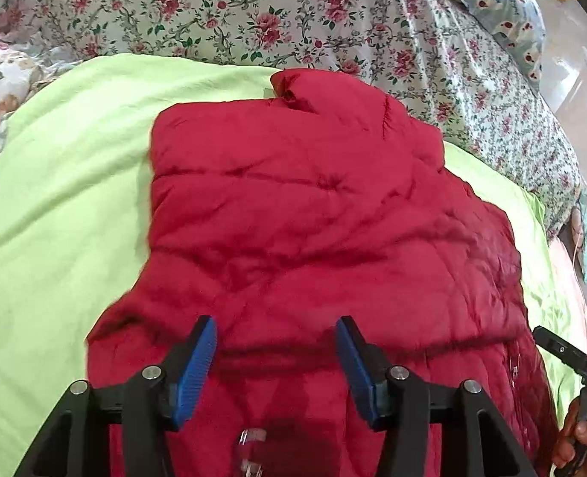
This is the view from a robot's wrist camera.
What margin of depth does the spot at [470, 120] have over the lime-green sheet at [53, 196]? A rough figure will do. About 27 cm.
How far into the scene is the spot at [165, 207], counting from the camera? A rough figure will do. About 13 cm.
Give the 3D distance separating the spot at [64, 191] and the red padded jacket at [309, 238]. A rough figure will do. About 22 cm.
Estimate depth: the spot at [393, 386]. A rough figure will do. About 7 cm.
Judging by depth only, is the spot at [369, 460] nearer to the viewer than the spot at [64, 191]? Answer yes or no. Yes.
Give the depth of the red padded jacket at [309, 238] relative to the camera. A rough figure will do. About 14 cm.
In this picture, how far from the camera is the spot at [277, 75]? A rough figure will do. About 28 cm.
